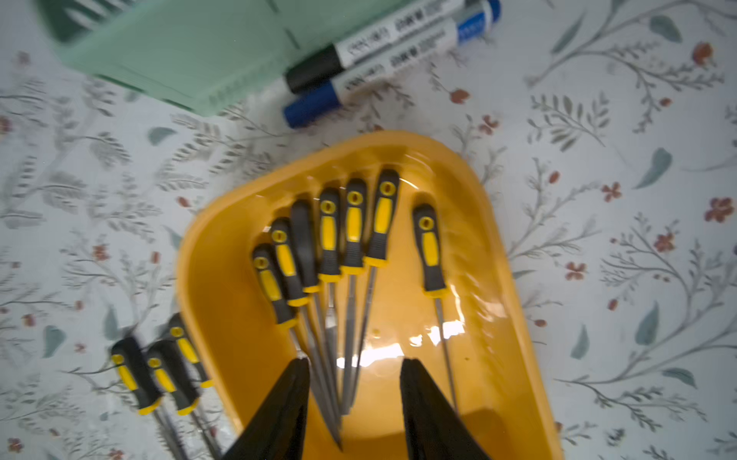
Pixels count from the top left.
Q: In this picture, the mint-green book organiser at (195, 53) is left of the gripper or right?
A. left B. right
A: A. left
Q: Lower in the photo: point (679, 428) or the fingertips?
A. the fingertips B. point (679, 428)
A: B. point (679, 428)
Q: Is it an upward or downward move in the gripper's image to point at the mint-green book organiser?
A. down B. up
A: B. up
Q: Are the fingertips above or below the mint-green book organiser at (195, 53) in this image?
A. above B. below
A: B. below
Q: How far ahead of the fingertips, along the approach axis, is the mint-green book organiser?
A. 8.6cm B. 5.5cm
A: A. 8.6cm
